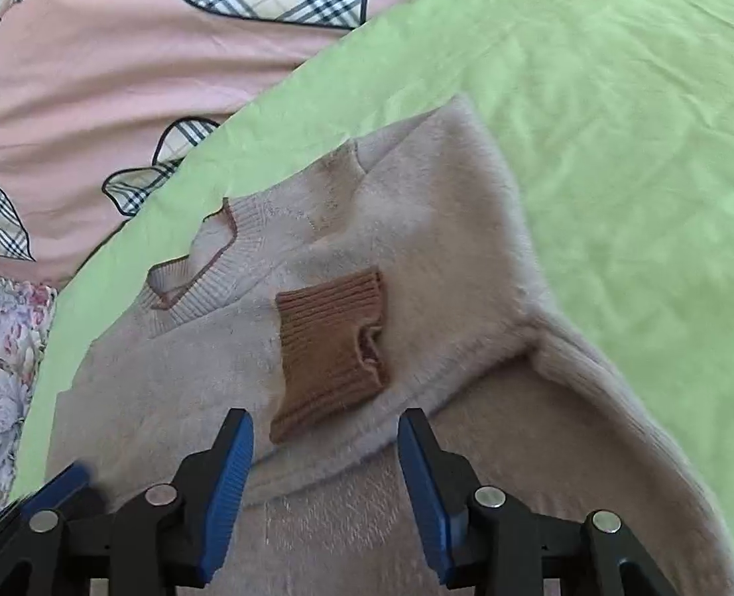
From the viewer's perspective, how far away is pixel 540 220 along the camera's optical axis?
17.7 centimetres

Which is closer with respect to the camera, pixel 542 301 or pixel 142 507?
pixel 142 507

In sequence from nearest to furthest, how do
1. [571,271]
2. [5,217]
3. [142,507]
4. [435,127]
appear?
[142,507] < [571,271] < [435,127] < [5,217]

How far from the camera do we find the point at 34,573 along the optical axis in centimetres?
4.2

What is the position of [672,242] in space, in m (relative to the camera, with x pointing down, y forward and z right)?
(-0.023, 0.128, 0.121)

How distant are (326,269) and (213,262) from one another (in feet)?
0.316

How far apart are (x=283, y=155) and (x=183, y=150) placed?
174mm

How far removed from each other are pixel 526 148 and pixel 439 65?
0.399 feet

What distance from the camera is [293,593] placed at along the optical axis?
151 mm

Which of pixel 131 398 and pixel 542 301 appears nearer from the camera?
pixel 542 301

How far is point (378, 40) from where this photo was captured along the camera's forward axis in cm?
32.1

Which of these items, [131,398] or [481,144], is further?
[131,398]

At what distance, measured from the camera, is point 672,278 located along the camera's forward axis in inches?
4.84

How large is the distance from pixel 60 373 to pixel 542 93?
612 mm

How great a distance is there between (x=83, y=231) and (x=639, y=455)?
0.651 m

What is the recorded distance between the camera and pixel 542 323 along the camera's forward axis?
0.128 meters

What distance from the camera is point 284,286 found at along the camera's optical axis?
0.254m

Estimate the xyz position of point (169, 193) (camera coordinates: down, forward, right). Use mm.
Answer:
(-125, 429, -228)

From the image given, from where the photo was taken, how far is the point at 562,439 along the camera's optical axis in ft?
0.383

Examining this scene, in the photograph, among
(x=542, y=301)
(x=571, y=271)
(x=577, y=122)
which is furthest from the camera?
(x=577, y=122)

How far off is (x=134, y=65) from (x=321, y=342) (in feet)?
1.228

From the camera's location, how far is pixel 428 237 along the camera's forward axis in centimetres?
20.8

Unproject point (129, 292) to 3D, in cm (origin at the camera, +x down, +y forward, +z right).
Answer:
(-0.9, 40.2, -26.2)
